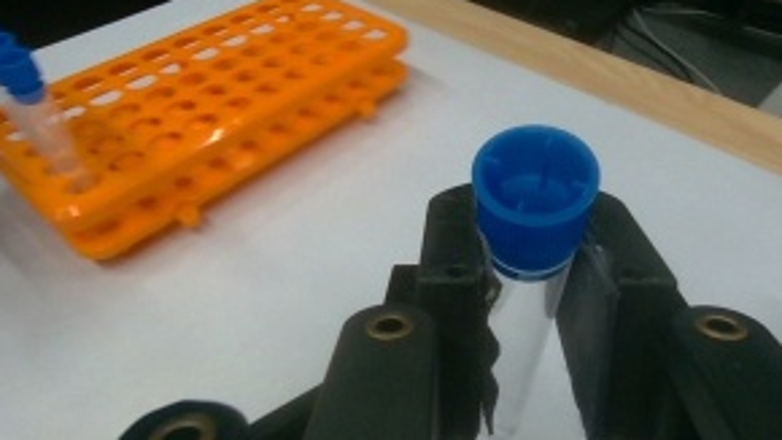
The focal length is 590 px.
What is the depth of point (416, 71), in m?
0.454
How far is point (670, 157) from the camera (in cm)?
37.9
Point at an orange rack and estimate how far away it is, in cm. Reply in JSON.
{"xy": [195, 109], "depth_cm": 33.5}
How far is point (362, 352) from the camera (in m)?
0.066
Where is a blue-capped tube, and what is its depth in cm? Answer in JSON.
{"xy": [537, 166], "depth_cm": 8.5}
